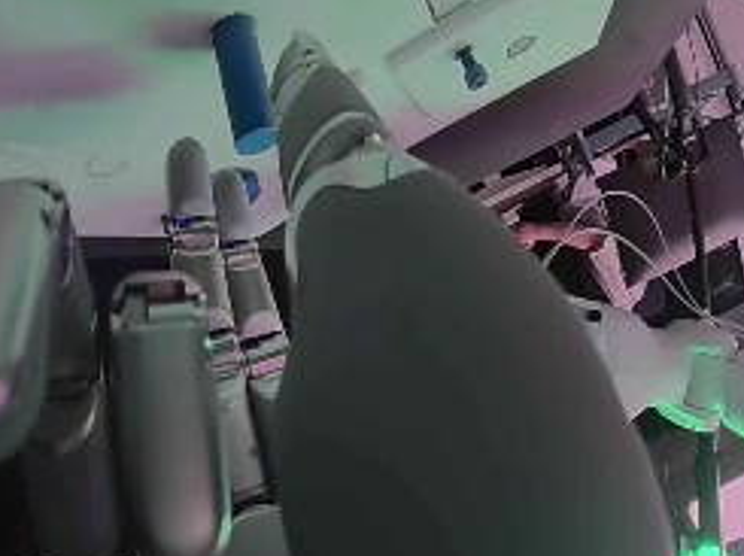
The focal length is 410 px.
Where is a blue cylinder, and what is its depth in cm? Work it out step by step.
Location: (235, 37)
Edges: (230, 15), (258, 152)
Size in the image = √((258 − 230)² + (152 − 15)²) = 140 px
True size ≈ 4.4 cm
Depth = focal length × true size ÷ size in the image = 410 × 4.4 ÷ 140 = 12.9 cm
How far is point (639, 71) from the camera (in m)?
0.43
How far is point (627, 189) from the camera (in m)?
1.25
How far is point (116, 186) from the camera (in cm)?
22.7
